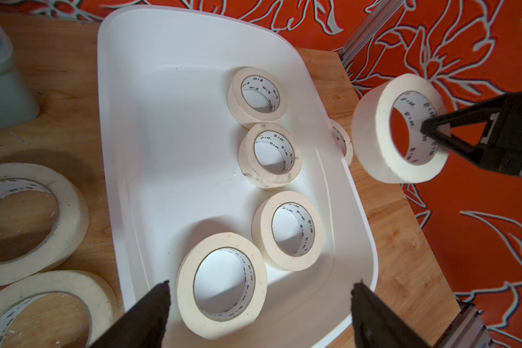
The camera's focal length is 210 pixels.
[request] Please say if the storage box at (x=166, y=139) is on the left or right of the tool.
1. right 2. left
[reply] 2. left
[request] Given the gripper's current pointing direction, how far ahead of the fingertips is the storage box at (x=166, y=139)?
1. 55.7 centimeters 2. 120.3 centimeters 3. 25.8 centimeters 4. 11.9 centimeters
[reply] 3. 25.8 centimeters
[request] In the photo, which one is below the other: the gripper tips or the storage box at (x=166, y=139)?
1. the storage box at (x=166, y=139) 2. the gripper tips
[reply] 2. the gripper tips
